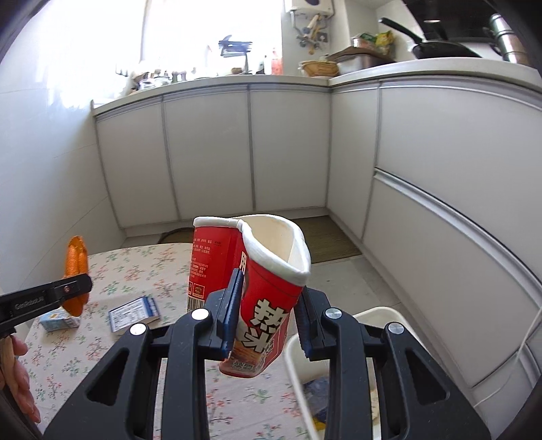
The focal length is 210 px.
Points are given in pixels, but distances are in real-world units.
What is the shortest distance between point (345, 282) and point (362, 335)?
753 millimetres

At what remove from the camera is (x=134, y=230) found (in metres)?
1.046

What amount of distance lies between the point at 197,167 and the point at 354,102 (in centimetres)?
76.0

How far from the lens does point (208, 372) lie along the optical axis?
240 mm

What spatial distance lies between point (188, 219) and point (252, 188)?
0.375 meters

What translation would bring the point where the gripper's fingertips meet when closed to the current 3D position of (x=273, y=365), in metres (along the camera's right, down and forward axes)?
(0.009, 0.168, 0.124)

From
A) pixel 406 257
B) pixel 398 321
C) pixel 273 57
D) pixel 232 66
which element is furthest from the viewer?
pixel 273 57

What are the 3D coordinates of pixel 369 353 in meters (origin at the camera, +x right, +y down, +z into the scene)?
(0.039, 0.049, 0.061)

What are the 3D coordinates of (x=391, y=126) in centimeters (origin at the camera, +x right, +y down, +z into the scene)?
(39.5, -31.1, 52.4)

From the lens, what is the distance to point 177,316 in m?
0.331

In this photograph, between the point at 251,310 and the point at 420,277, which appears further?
the point at 420,277

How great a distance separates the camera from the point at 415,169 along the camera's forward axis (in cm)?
46.7

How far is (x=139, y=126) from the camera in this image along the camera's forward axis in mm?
776

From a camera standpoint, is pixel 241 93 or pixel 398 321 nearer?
pixel 398 321

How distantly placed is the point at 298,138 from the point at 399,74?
59.5 cm

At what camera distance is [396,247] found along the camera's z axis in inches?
23.15

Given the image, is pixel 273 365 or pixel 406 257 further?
pixel 406 257

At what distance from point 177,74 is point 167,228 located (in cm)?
113.0

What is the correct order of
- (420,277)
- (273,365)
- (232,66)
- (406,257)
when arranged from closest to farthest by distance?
(273,365) → (420,277) → (406,257) → (232,66)

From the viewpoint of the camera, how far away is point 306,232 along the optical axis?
3.488 feet

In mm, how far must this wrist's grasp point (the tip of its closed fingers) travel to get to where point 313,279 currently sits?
691

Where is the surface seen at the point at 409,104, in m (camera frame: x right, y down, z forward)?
(0.407, -0.342, 0.418)

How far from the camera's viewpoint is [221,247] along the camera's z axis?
0.150 metres

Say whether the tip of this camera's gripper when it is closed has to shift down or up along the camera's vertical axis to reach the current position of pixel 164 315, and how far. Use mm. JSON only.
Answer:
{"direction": "down", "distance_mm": 134}

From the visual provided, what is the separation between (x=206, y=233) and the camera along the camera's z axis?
6.08 inches

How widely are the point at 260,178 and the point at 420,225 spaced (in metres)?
0.748

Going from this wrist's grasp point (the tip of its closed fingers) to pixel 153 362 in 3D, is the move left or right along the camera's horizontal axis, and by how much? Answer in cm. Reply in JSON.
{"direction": "left", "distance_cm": 4.4}
